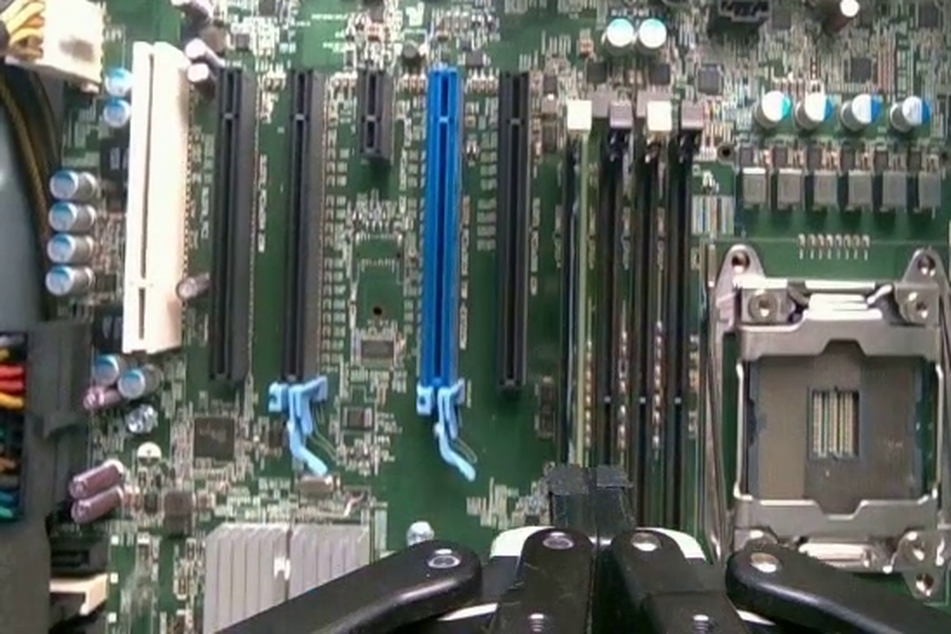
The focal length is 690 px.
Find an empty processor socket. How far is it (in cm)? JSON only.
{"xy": [832, 417], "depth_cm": 20.1}
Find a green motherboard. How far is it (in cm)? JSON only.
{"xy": [382, 200], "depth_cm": 20.4}
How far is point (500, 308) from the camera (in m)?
0.20
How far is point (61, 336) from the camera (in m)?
0.19
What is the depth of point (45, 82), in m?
0.19
